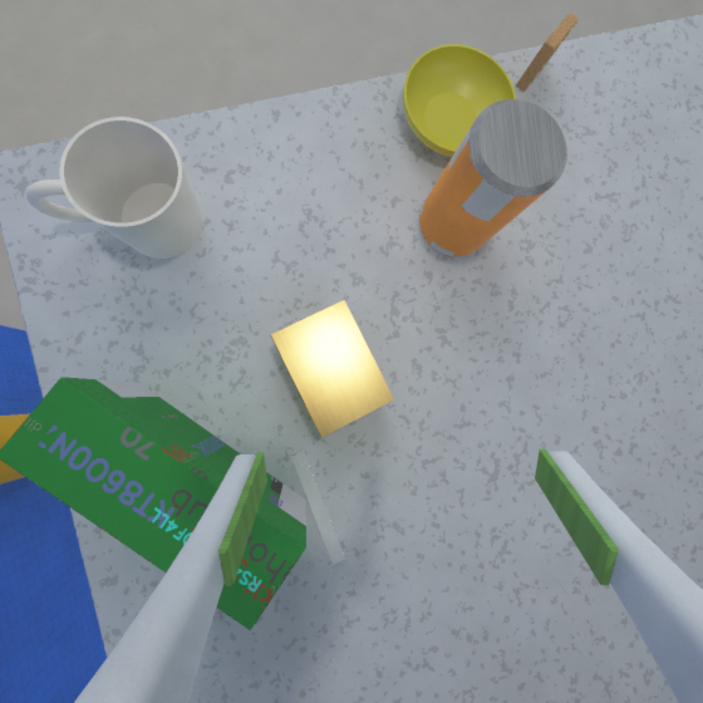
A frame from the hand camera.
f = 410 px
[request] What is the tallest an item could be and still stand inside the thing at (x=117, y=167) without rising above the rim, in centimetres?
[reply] 7.3
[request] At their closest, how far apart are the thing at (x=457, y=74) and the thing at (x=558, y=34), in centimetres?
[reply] 2.7
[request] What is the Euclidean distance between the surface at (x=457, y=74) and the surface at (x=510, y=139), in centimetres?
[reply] 18.1
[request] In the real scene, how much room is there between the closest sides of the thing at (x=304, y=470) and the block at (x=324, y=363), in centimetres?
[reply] 2.0
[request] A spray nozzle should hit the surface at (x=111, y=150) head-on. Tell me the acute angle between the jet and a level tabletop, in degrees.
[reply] 3
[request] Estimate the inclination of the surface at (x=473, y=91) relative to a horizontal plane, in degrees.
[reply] 26
